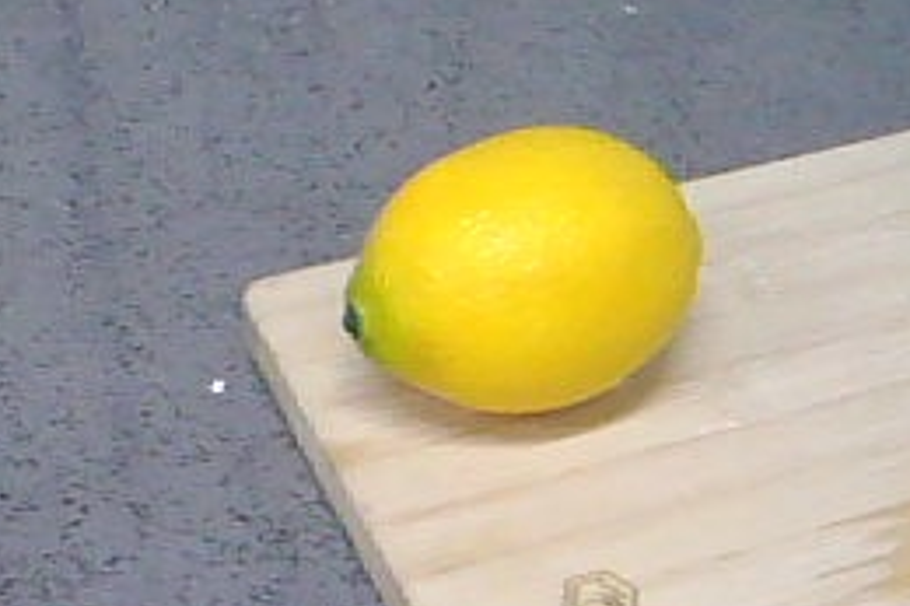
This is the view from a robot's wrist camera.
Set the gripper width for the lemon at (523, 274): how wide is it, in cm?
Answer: 7.2 centimetres
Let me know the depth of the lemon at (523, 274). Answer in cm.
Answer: 38.5 centimetres
